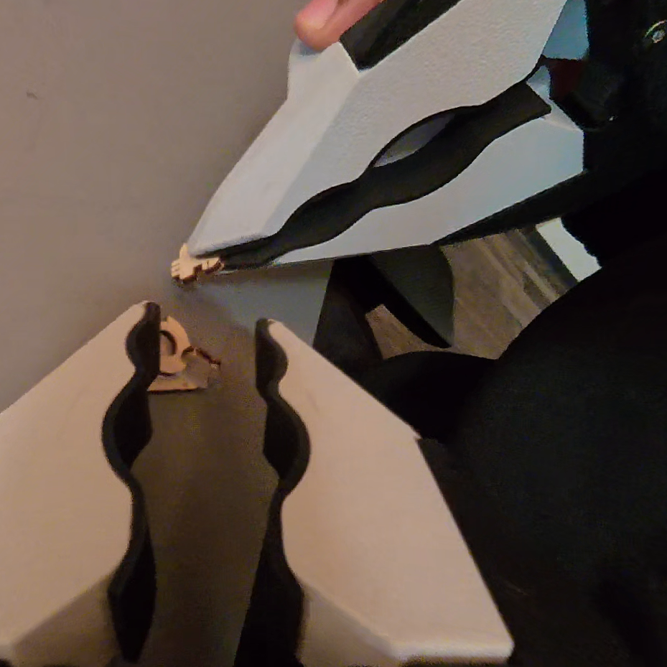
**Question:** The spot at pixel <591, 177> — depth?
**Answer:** 0.173m

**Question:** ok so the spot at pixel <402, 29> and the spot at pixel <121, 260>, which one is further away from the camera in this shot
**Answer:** the spot at pixel <121, 260>

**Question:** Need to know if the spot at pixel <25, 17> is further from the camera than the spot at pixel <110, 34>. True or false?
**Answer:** false

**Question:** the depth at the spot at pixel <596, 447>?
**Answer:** 0.201m

